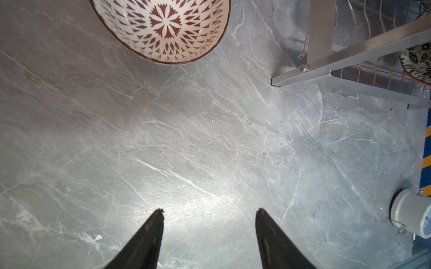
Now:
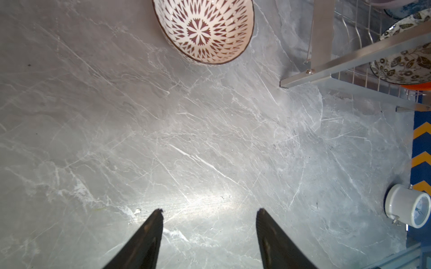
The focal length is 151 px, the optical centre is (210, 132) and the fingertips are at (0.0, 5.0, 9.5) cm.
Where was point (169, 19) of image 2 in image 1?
[122, 4]
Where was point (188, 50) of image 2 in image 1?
[151, 45]
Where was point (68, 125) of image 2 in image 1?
[3, 143]
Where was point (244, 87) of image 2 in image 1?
[227, 87]
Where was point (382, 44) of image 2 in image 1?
[397, 33]
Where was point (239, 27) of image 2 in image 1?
[213, 14]
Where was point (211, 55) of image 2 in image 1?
[182, 50]
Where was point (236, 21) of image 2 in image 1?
[210, 6]
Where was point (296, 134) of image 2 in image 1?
[291, 139]
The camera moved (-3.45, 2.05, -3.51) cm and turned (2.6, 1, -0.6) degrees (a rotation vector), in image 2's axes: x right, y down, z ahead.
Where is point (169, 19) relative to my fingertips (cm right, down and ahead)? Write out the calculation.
Same point in image 1: (122, 4)
Lens distortion: small
With the camera's turn undone = (122, 4) rotated by (-2.6, -1, 0.6) degrees = (123, 13)
Disparity in x = 123 - 169 = -46 px
Pixels from centre = 123 - 210 = -87 px
Depth = (focal length * move right - pixels from centre * move ahead) / disparity = (151 * (-3.45) - (-87) * (-3.51)) / (-46) = (-520.95 - 305.37) / (-46) = -826.32 / (-46) = 18.0 cm
Right of the camera ~ -4.9 cm
Down from the camera ~ -12.7 cm
From the fingertips = (right, down, depth) - fingertips = (-4.9, -12.7, 18.0) - (0.0, 5.0, 9.5) = (-4.9, -17.7, 8.5) cm
Between the fingers? no
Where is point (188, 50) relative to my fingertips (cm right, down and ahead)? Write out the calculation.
Same point in image 1: (151, 45)
Lens distortion: small
With the camera's turn undone = (151, 45) rotated by (-2.6, -1, 0.6) degrees = (150, 53)
Disparity in x = 150 - 188 = -38 px
Pixels from centre = 150 - 210 = -60 px
Depth = (focal length * move right - pixels from centre * move ahead) / disparity = (151 * (-3.45) - (-60) * (-3.51)) / (-38) = (-520.95 - 210.6) / (-38) = -731.55 / (-38) = 19.3 cm
Right of the camera ~ -2.8 cm
Down from the camera ~ -9.8 cm
From the fingertips = (right, down, depth) - fingertips = (-2.8, -9.8, 19.3) - (0.0, 5.0, 9.5) = (-2.8, -14.8, 9.8) cm
Between the fingers? no
